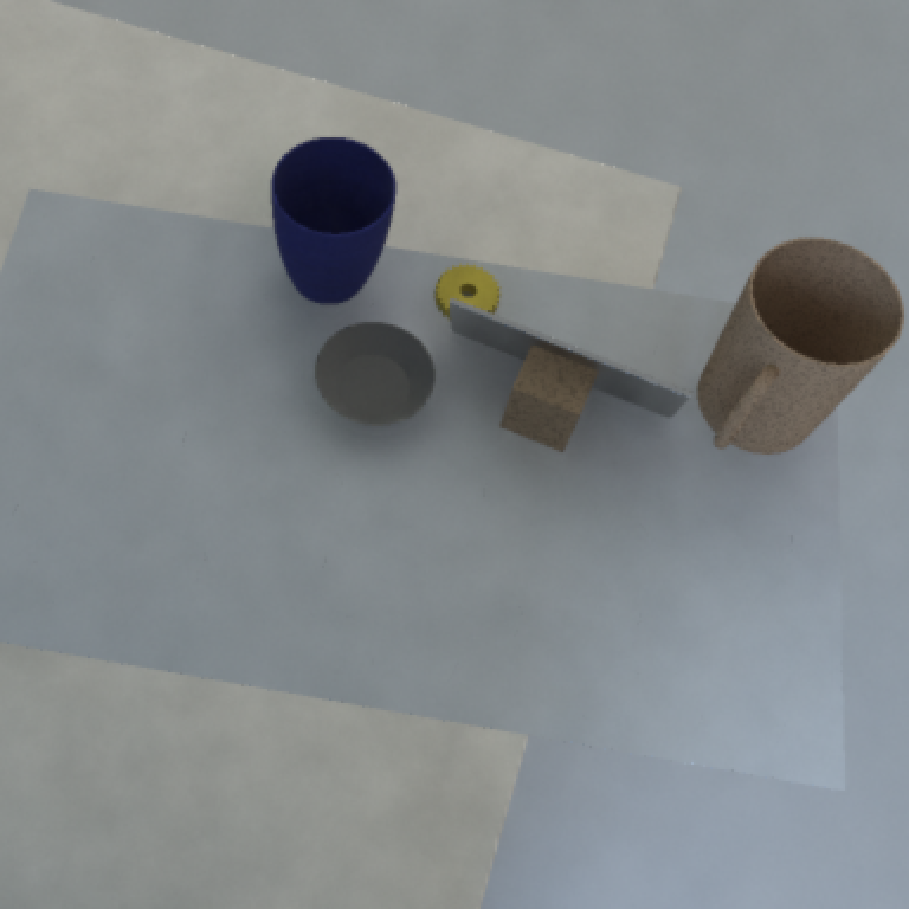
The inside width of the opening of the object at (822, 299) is 3.7 inches.
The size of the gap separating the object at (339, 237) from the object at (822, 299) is 9.3 inches.
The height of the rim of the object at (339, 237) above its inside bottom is 3.9 inches.
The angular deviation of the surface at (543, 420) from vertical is 0°.
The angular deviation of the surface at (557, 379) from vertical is 90°.
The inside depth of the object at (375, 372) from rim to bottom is 0.7 inches.
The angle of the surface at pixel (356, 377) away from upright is 89°.
